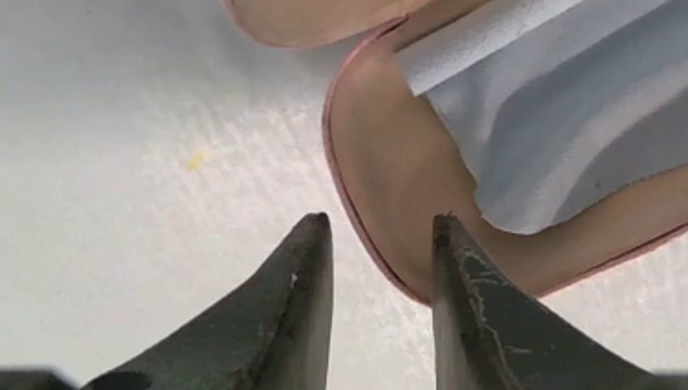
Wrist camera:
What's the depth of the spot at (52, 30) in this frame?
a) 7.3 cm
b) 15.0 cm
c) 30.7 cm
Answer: b
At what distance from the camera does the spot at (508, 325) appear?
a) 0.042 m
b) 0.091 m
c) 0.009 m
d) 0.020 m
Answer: b
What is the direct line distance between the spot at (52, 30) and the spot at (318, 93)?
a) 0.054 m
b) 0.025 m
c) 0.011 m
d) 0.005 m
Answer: a
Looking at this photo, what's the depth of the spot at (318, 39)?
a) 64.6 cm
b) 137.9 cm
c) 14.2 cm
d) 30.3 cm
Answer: c
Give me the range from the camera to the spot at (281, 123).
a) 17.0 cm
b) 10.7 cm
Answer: a
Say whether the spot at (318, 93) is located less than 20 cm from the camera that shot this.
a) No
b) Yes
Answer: b
